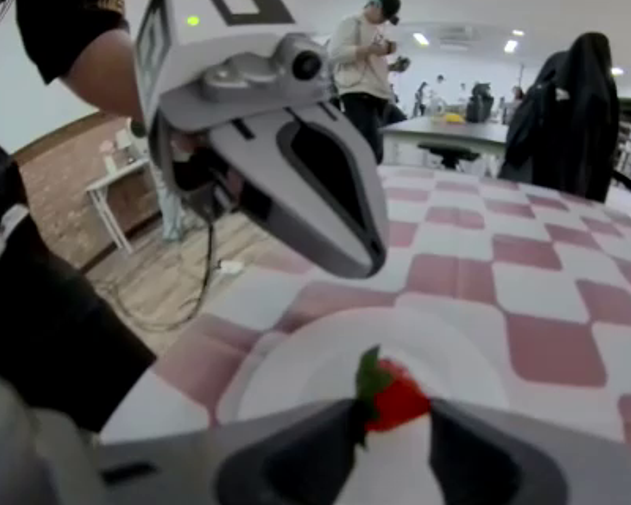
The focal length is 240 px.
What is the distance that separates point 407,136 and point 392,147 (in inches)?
4.25

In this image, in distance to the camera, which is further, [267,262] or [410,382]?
[267,262]

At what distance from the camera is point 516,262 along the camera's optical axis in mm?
190

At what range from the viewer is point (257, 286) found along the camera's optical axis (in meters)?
0.24

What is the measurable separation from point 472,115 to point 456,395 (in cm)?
215.2

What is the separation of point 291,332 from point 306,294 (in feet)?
0.14

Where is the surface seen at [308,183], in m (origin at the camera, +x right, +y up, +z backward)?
(-0.004, 0.032, -0.115)

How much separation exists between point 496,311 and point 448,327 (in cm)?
5.4

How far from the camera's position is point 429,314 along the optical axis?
15.3 centimetres

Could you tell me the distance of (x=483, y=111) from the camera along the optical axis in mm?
1509

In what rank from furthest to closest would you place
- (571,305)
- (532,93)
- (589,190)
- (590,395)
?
(532,93), (589,190), (571,305), (590,395)

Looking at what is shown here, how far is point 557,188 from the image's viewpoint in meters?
0.37

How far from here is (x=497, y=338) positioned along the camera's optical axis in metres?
0.13

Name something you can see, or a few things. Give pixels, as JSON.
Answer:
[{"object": "person", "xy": [371, 54]}]

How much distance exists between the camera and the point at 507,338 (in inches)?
5.02

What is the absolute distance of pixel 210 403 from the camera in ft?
0.48

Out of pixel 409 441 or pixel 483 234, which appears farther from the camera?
pixel 483 234

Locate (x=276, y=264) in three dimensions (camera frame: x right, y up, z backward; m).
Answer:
(-0.041, -0.012, -0.262)
